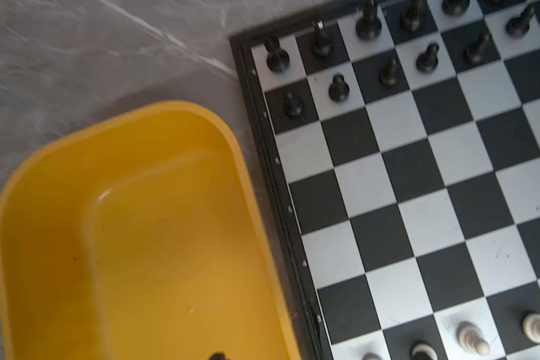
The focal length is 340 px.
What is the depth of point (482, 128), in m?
0.24
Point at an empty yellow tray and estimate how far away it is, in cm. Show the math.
Position in the image: (3, 249)
Endpoints: (1, 328), (282, 288)
Size in pixels = sqrt((282 - 1)**2 + (328 - 288)**2) = 284 px
Actual size ~ 16.8 cm
Depth = focal length * actual size / size in pixels = 340 * 16.8 / 284 = 20.1 cm
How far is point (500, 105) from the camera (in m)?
0.25
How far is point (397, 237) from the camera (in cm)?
23.5
